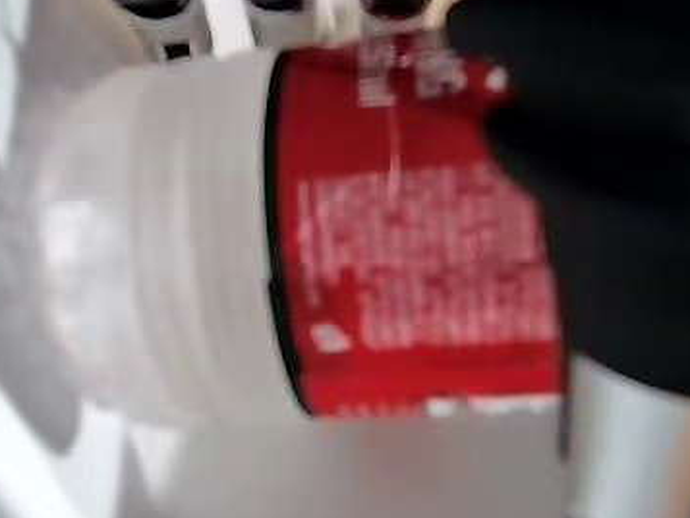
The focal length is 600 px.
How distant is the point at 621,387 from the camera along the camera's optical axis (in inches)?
2.57

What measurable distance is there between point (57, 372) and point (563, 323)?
0.336ft

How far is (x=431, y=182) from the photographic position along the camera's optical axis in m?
0.103

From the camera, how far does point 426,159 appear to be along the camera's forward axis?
103mm

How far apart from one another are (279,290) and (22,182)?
57mm

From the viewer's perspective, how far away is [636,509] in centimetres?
7.2

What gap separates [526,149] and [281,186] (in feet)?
0.177

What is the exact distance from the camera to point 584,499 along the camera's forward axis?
79mm

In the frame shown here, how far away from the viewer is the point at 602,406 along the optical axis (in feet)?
0.227

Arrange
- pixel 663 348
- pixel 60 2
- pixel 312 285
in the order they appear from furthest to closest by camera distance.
1. pixel 60 2
2. pixel 312 285
3. pixel 663 348

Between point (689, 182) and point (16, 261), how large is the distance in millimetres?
114

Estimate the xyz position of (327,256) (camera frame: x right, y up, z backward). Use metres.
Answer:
(-0.003, 0.000, -0.106)

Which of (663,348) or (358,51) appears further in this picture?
(358,51)

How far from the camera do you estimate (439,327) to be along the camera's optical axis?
10.6 centimetres

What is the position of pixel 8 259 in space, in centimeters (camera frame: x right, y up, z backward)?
(-6.4, -0.1, -11.8)

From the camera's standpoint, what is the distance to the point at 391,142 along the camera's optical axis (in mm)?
104

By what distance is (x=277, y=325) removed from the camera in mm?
108

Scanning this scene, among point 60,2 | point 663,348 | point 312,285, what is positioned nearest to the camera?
point 663,348

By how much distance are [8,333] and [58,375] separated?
0.042 feet

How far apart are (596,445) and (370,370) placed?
0.150ft

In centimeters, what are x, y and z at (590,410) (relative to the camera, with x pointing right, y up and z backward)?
(3.0, -1.8, -7.1)
